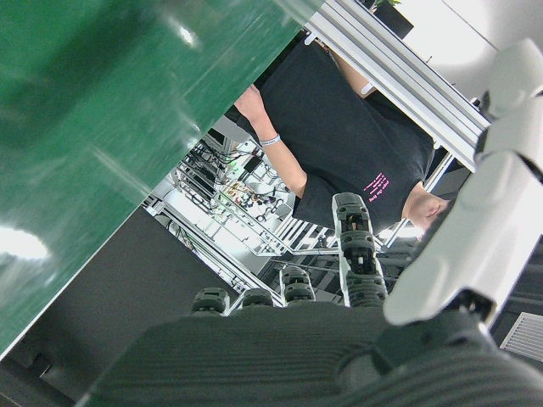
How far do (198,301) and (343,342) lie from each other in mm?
121

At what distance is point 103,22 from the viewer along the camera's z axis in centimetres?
11.6

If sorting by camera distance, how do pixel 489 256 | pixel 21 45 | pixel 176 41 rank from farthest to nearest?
1. pixel 176 41
2. pixel 21 45
3. pixel 489 256

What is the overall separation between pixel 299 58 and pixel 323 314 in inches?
47.15

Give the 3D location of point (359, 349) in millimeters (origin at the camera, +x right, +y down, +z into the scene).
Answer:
(19, 31, 85)

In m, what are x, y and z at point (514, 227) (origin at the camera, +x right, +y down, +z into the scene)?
(0.044, 0.004, 0.072)

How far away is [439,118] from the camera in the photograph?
1.800 feet

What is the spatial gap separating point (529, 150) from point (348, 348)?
54 mm

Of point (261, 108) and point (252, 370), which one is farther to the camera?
point (261, 108)

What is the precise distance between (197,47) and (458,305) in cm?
15.3

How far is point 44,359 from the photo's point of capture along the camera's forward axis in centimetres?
57.0

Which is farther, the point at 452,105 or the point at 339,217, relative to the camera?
the point at 452,105

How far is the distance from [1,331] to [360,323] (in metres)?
0.227

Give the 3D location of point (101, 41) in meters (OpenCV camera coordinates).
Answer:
(-0.053, -0.051, 0.122)

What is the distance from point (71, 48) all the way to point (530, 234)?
0.124 m

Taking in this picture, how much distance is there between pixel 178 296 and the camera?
1.788 ft

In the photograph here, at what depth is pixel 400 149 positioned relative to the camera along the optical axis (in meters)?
1.291

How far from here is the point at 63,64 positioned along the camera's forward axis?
0.115 metres

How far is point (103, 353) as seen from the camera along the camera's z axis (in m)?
0.565

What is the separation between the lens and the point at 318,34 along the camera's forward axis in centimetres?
55.3

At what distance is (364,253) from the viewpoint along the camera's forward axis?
19.2 centimetres

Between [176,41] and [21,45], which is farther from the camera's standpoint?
[176,41]

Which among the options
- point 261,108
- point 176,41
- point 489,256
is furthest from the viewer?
point 261,108
